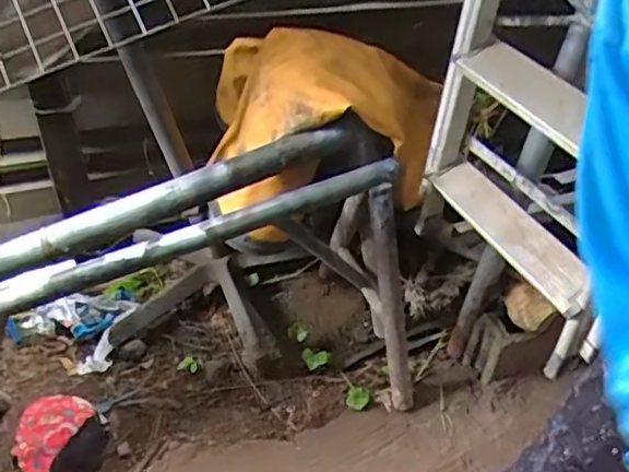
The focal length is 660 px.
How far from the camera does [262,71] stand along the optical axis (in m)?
1.327

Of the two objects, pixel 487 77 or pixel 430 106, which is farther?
pixel 430 106

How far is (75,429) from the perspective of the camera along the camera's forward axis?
1.365 metres

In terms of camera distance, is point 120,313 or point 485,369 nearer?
point 485,369

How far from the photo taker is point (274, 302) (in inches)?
61.22

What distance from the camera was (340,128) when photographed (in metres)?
1.201

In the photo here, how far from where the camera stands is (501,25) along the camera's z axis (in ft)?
3.332

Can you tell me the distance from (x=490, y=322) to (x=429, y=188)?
35.3cm

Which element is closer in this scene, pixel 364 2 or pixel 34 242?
pixel 34 242

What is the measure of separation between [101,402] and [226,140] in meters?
0.627

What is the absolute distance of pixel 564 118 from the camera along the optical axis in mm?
1036

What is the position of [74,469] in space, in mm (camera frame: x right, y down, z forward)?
(-488, 474, 1348)

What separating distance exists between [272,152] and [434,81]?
55.6 cm

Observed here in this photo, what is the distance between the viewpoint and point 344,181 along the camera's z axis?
3.649 ft

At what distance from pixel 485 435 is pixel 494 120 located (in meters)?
0.715

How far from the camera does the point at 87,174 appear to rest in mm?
1575

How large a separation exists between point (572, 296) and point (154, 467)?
0.874 meters

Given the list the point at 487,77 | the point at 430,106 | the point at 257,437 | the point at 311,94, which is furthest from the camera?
the point at 430,106

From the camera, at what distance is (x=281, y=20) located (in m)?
1.317

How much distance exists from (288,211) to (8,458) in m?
0.810

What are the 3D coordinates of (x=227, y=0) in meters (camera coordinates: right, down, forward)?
(-0.152, -0.413, 1.162)

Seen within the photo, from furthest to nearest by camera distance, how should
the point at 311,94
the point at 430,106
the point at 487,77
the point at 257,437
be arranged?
the point at 430,106, the point at 257,437, the point at 311,94, the point at 487,77

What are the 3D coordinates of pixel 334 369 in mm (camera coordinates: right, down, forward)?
(45, 298, 1470)
